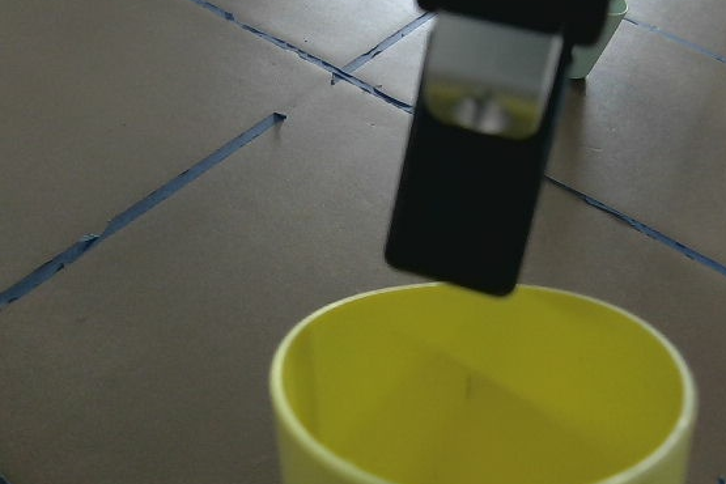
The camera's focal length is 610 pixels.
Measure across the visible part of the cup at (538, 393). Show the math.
Real size: about 8.3 cm
Opposite edges: (271, 393), (695, 393)
Size in the image = 695 - 271 = 424 px
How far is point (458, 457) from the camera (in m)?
0.159
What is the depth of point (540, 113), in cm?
9.1
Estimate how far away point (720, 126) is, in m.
0.655
